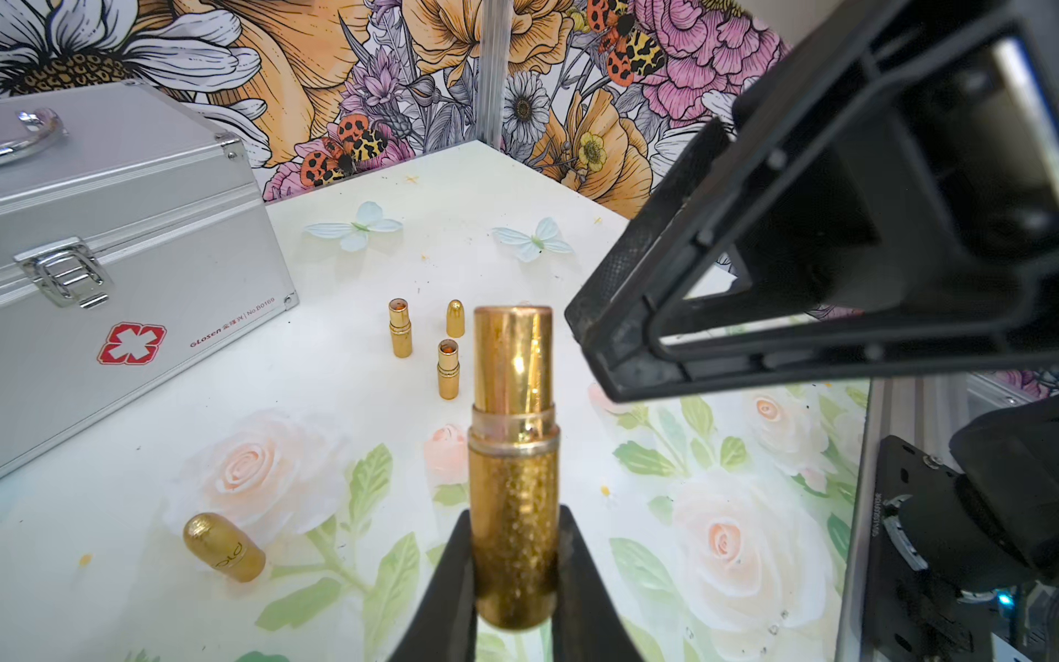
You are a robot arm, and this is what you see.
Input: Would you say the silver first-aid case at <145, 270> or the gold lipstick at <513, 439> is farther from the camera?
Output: silver first-aid case
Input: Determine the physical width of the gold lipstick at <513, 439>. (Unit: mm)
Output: 18
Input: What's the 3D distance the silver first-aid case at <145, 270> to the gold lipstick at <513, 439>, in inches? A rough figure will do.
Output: 13
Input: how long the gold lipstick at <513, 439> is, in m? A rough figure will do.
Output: 0.06
